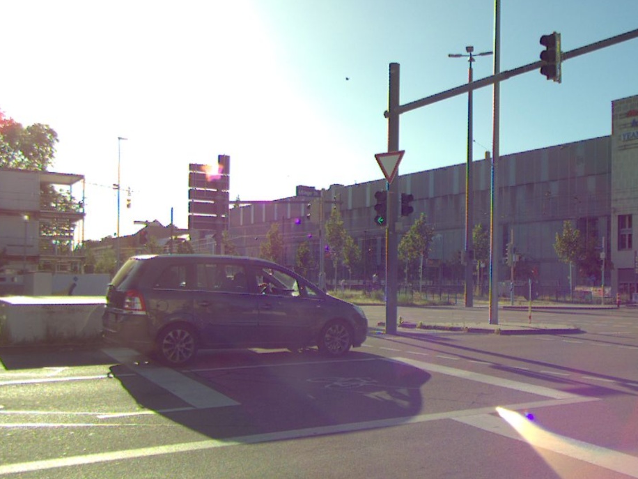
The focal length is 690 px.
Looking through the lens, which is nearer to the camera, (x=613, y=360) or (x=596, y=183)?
(x=613, y=360)

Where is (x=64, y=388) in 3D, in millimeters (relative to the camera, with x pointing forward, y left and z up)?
(7951, 2897, -1639)

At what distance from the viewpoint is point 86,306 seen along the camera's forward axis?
379 inches

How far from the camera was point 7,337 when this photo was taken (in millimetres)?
11854

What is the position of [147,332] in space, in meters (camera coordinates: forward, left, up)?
(10.07, 2.49, -1.31)

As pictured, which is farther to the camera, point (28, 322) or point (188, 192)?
point (188, 192)

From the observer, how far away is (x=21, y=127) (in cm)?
6741

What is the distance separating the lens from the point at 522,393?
7.99 m

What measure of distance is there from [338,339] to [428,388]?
5125 millimetres

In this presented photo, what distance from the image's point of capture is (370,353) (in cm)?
1133

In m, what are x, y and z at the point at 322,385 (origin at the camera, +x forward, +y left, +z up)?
(8.38, -0.05, -1.72)

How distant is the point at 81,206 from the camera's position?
48.8m

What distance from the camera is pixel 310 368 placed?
9669 mm

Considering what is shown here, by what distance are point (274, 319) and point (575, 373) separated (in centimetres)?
464

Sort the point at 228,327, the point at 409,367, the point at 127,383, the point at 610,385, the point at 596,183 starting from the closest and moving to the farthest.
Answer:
the point at 127,383, the point at 610,385, the point at 409,367, the point at 228,327, the point at 596,183

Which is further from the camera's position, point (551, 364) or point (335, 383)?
point (551, 364)

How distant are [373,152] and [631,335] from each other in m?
7.43

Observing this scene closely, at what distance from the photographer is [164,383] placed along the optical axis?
27.4ft

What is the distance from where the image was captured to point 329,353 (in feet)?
36.2

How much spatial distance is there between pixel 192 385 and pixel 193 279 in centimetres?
253

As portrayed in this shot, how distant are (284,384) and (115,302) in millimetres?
2978

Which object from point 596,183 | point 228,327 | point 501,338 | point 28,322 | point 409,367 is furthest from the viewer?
point 596,183

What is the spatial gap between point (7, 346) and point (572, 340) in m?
10.8
